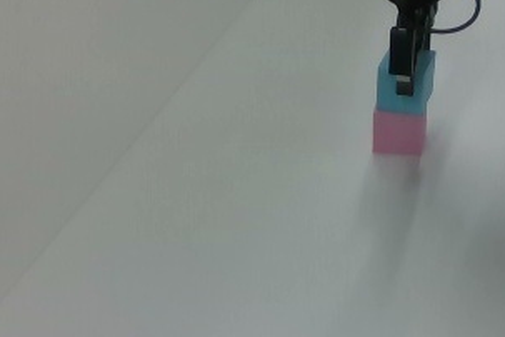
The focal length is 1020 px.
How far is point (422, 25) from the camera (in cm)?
120.6
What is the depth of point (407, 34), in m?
1.169
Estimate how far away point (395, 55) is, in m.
1.190
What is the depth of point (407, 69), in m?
1.198
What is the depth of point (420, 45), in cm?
120.7
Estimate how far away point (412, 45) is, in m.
1.175
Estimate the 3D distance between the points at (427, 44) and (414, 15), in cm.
12.3
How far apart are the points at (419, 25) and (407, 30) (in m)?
0.036
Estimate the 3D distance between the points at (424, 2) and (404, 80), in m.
0.101
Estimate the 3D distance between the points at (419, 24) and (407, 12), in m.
0.023
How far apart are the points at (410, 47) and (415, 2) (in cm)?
5.2
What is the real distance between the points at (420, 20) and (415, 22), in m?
0.018
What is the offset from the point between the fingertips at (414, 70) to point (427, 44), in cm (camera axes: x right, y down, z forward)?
2.0, -3.7, 1.8
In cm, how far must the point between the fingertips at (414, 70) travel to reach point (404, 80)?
6.1
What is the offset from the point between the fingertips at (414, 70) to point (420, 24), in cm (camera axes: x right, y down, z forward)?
-0.6, -4.4, -7.7
